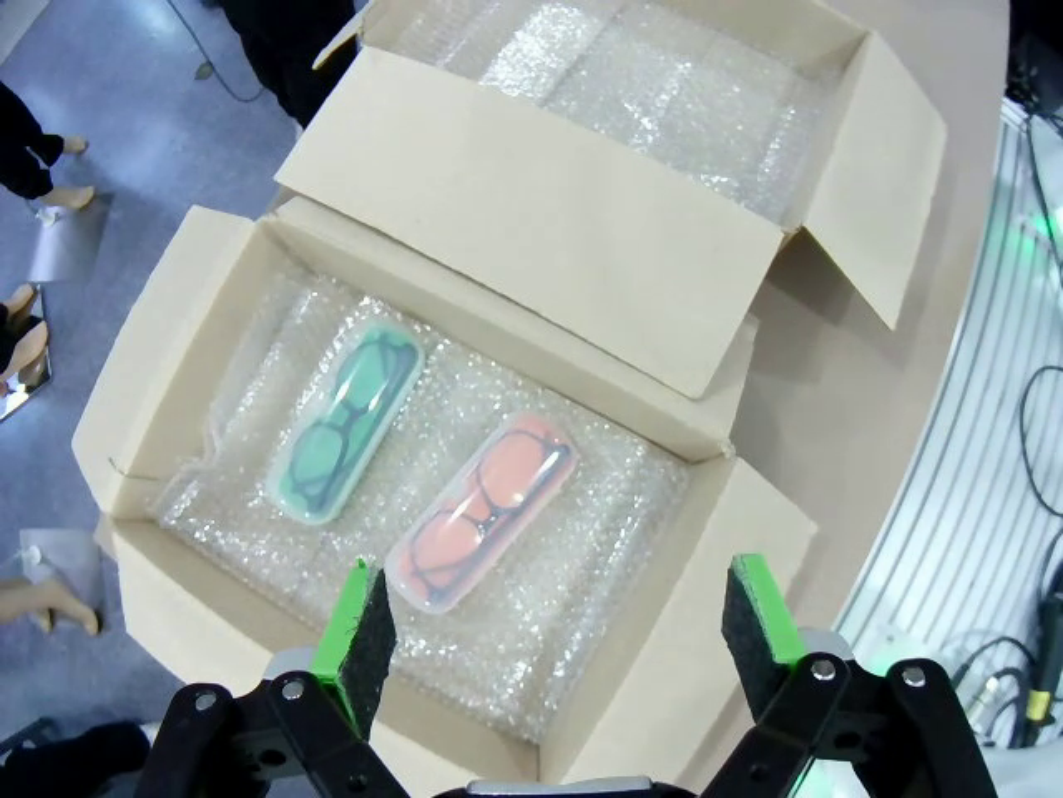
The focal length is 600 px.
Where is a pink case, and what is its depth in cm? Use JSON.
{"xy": [525, 461], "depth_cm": 44.8}
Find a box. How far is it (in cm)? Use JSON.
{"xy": [658, 680], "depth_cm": 32.8}
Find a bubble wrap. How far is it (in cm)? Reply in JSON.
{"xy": [507, 652], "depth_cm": 42.5}
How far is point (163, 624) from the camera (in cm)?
36.9
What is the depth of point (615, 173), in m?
0.380
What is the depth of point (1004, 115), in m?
0.653
